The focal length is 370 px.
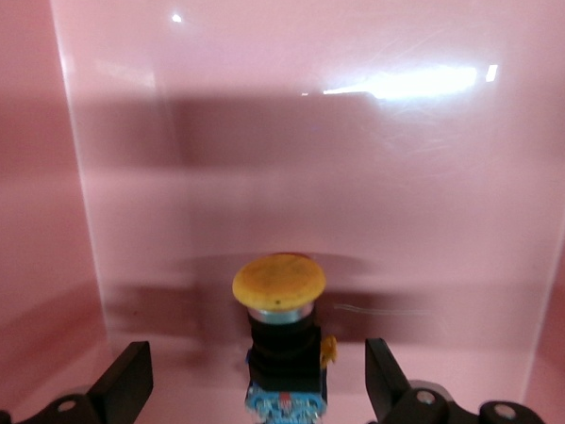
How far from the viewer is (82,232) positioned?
7.18 inches

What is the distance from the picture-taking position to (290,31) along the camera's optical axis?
14.7 centimetres

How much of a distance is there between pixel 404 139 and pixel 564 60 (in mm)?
64

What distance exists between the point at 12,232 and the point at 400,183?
16.3cm

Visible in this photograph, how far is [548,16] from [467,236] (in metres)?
0.09

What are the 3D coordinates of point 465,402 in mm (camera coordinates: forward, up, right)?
(185, -99, 95)

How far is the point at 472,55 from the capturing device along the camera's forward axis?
5.56 inches

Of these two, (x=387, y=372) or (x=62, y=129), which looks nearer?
(x=387, y=372)

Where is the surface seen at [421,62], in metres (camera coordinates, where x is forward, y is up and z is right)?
(0.144, 0.059, 0.055)

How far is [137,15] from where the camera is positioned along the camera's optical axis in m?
0.15

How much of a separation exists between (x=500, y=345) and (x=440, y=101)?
12.0cm

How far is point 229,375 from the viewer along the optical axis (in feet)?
0.65

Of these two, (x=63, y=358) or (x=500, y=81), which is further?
(x=63, y=358)

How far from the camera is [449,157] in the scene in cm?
15.3

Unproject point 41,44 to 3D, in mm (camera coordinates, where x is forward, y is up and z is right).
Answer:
(156, 72, -103)

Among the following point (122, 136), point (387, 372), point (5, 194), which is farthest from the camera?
point (122, 136)

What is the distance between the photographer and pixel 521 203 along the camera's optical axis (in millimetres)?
154

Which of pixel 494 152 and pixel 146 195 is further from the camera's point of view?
pixel 146 195

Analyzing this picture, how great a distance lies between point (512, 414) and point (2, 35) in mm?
212

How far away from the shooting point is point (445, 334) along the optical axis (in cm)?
17.6

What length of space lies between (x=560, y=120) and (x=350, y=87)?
0.275 ft

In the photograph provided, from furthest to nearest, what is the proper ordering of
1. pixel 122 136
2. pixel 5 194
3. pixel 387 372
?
pixel 122 136
pixel 5 194
pixel 387 372

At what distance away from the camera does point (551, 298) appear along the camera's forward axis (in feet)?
0.51
